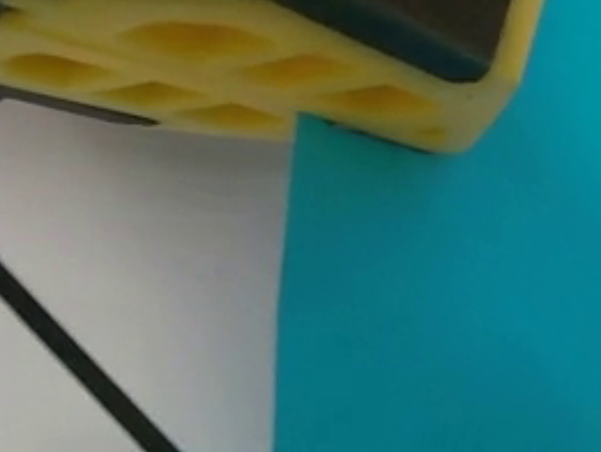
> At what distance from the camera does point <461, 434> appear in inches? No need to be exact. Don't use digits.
Five inches.
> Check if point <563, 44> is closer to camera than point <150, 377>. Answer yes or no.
No.
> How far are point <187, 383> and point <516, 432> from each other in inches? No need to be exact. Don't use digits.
Two inches.
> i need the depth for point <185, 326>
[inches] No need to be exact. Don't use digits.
Five inches.
